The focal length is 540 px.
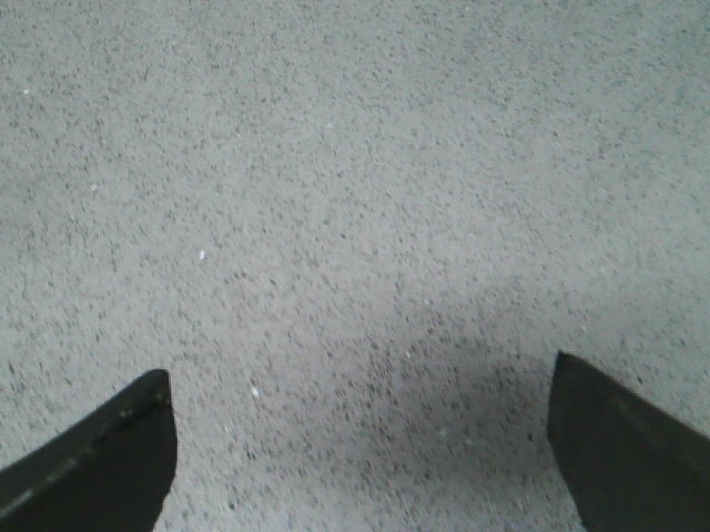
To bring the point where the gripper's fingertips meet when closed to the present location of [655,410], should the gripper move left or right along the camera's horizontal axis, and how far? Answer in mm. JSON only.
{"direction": "right", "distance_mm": 46}

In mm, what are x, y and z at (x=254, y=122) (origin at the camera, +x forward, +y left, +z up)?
(358, 63, 85)

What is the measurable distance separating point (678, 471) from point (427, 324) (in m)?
0.229

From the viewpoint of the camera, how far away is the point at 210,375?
0.292 metres

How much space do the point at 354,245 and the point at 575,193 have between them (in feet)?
0.453

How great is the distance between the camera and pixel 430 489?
268 millimetres

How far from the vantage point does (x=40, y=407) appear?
287 millimetres

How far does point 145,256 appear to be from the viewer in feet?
1.051

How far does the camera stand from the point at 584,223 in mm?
325

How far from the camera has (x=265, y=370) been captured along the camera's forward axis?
292 mm

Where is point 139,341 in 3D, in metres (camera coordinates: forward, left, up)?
(0.300, 0.116, -0.048)

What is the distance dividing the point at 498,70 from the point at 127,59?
0.255m

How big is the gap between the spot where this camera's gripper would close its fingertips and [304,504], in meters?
0.176

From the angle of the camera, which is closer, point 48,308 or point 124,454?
point 124,454

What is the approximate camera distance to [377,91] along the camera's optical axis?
1.202ft

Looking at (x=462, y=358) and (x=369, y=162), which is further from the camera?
(x=369, y=162)

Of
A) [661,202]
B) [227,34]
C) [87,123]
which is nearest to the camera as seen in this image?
[661,202]

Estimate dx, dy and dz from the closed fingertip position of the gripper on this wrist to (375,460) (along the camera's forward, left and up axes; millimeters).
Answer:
(157, -9, -72)

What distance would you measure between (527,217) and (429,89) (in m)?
0.110

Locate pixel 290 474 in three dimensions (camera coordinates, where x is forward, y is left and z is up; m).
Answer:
(0.272, 0.030, -0.110)

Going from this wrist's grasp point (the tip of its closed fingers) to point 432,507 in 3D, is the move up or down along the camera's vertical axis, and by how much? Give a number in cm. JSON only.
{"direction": "down", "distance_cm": 9.0}

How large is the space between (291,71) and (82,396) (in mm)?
238

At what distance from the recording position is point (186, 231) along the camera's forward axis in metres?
0.326

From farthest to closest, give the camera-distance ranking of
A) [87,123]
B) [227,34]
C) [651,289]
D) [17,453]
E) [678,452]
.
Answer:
[227,34] → [87,123] → [651,289] → [17,453] → [678,452]

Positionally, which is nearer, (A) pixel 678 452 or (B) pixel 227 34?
(A) pixel 678 452

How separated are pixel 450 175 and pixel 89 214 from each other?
0.727ft

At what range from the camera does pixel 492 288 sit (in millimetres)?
309
